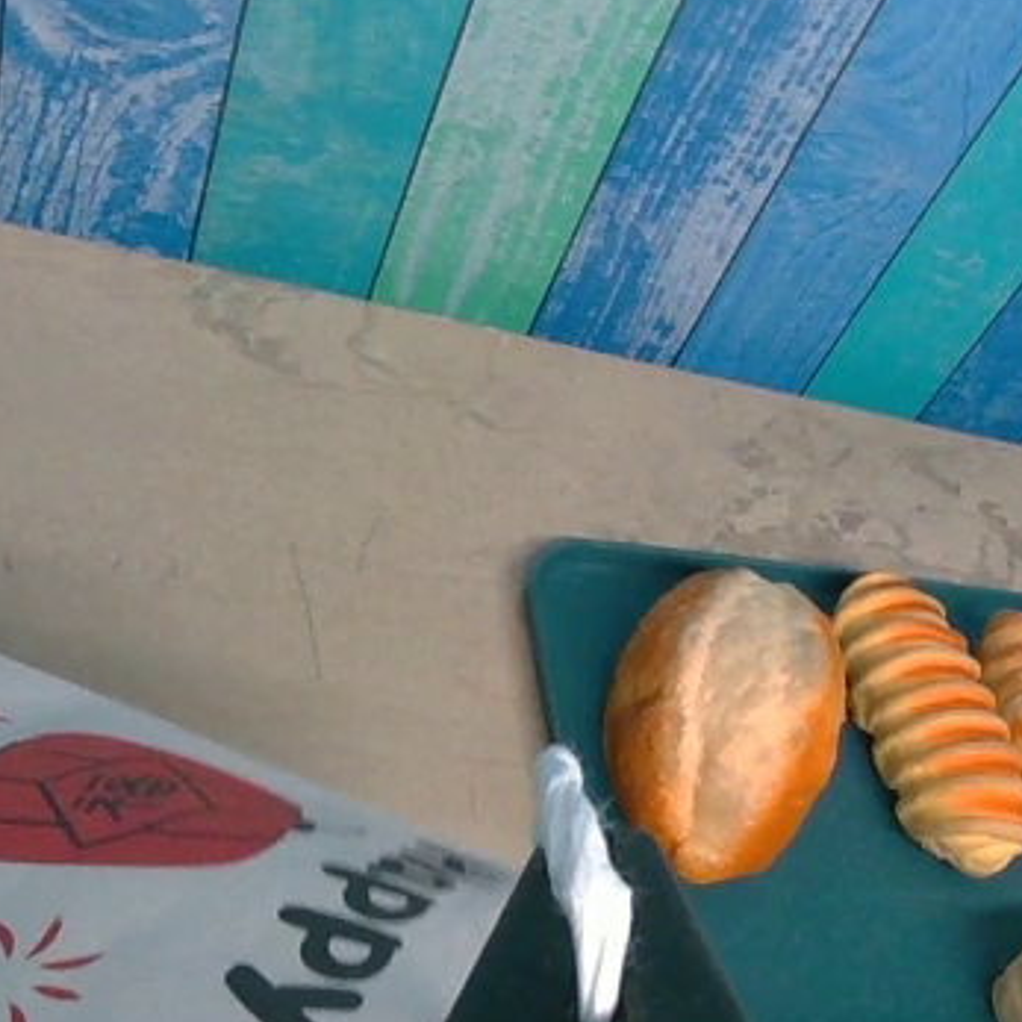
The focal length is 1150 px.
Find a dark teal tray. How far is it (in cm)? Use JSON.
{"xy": [861, 949], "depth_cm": 45.0}
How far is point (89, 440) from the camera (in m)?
0.47
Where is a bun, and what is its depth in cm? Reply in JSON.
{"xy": [723, 717], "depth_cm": 43.3}
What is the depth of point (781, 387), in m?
0.73
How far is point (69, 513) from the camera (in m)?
0.44
